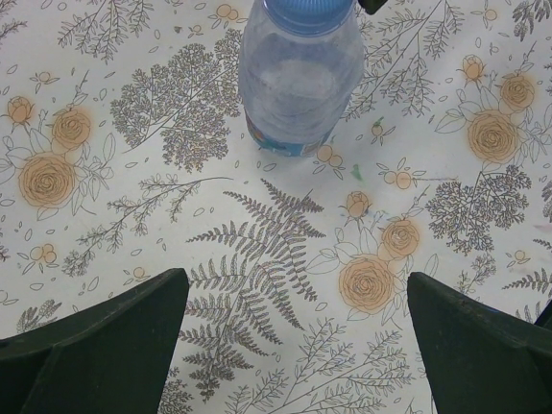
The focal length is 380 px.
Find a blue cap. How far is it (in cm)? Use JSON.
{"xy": [312, 18], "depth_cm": 11.8}
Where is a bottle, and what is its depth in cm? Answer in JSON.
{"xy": [301, 45], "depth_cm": 13.1}
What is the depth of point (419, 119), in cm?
28.0
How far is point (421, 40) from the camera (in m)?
0.29
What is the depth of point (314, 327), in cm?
26.4
